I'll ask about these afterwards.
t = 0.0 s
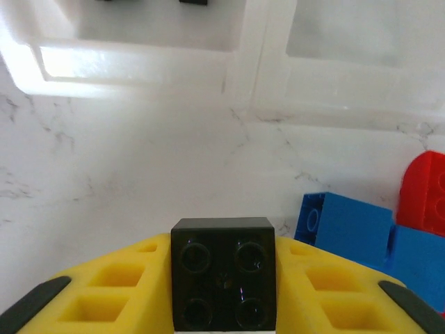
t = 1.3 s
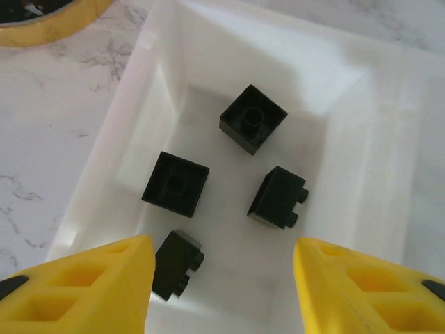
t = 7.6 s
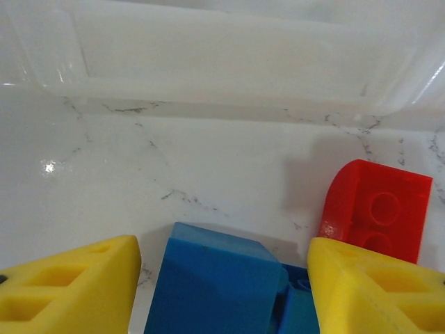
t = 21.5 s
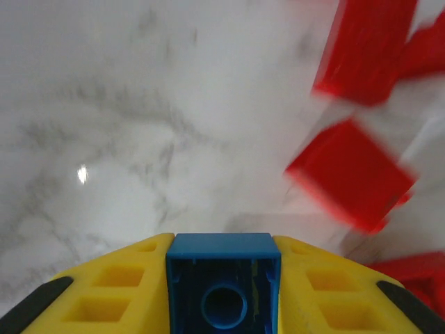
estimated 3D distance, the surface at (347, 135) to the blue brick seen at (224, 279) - 8 cm
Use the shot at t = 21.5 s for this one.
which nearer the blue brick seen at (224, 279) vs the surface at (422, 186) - the blue brick seen at (224, 279)
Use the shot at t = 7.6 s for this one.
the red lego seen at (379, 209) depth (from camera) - 10 cm
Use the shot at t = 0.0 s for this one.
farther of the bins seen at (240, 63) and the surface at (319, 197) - the surface at (319, 197)
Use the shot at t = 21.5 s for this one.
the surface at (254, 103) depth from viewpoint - 14 cm
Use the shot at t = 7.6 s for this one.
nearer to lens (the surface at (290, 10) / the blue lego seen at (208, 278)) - the blue lego seen at (208, 278)
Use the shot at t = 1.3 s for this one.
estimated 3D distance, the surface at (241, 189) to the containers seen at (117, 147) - 10 cm
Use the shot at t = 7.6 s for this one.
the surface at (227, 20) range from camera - 7 cm
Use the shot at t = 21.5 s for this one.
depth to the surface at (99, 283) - 7 cm
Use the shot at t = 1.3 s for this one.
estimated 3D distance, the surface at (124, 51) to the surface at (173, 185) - 12 cm
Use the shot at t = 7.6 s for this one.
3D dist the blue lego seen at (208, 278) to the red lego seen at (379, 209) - 7 cm
